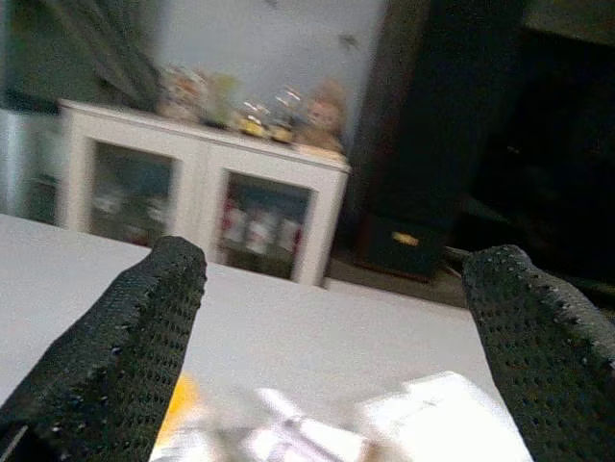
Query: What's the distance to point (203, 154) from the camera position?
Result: 976 millimetres.
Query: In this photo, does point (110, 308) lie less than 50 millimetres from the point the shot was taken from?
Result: No.
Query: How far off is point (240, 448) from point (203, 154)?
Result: 808 millimetres.
